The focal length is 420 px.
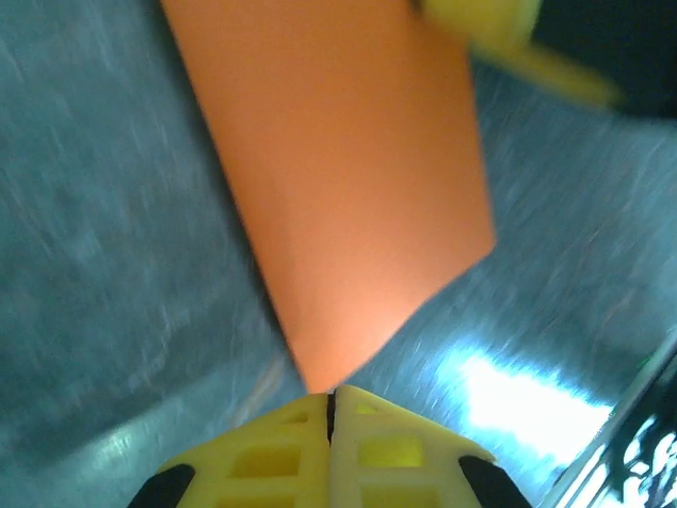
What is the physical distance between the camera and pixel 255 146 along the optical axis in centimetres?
10.0

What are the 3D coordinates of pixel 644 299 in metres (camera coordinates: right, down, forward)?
(0.212, 0.031, 0.290)

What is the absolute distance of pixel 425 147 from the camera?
0.14 metres

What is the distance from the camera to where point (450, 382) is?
167 millimetres

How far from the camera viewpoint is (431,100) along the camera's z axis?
5.25 inches

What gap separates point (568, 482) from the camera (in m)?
0.27

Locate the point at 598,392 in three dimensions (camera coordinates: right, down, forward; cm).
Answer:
(16.8, 8.9, 27.0)

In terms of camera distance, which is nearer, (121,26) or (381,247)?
(121,26)

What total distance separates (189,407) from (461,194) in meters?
0.11

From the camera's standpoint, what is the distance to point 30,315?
7.9 centimetres

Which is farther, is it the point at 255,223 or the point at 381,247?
the point at 381,247

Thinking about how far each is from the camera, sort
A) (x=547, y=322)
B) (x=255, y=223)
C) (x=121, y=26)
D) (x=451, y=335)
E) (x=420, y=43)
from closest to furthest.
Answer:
(x=121, y=26)
(x=255, y=223)
(x=420, y=43)
(x=451, y=335)
(x=547, y=322)

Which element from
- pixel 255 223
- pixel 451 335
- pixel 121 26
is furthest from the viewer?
pixel 451 335

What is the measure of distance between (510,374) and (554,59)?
0.14 m

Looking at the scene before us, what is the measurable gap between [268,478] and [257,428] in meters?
0.01

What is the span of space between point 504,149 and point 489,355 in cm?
8.6

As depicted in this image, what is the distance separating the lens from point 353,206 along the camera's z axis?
12.2 centimetres

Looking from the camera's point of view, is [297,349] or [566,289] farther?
[566,289]

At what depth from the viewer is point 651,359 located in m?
0.33

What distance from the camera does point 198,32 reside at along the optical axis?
88 mm

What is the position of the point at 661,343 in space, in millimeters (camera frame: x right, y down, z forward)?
(258, 71, 334)

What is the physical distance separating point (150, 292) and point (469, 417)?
0.481 ft

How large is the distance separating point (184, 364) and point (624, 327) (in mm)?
286
